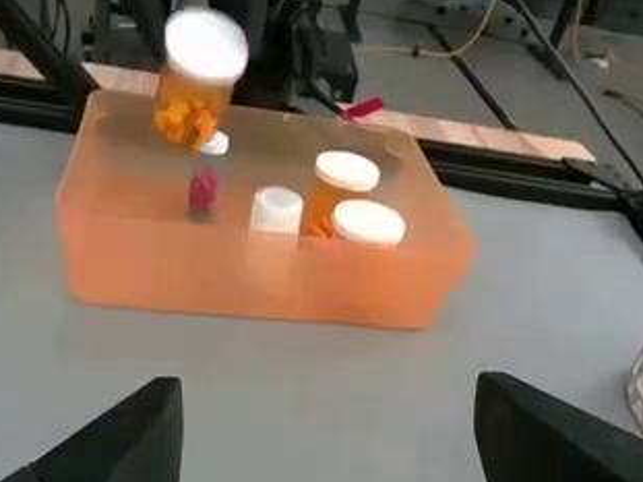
> If an opening were sized for the orange bin at (151,261) but the white round cap at (207,50) needed to pass through, would it be too wide or too narrow?
Too wide.
> When packing a bag, which of the white round cap at (207,50) or the orange bin at (151,261) is the bulkier item to fit in?
The orange bin.
